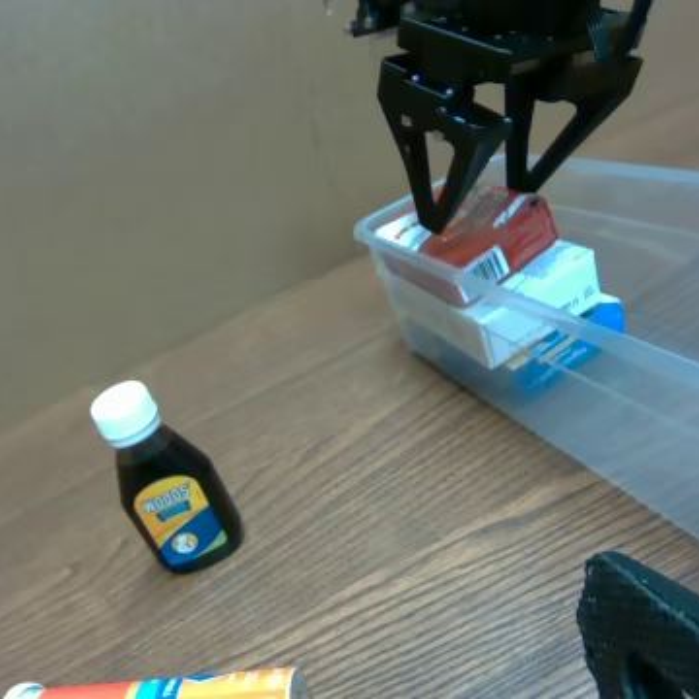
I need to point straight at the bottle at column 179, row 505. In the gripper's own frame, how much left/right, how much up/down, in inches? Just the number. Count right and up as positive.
(-2.0, -5.6)

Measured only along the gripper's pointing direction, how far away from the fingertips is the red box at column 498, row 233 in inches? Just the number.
10.3

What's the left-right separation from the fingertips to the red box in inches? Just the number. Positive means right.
4.7

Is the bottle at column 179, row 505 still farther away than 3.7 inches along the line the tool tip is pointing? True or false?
True.

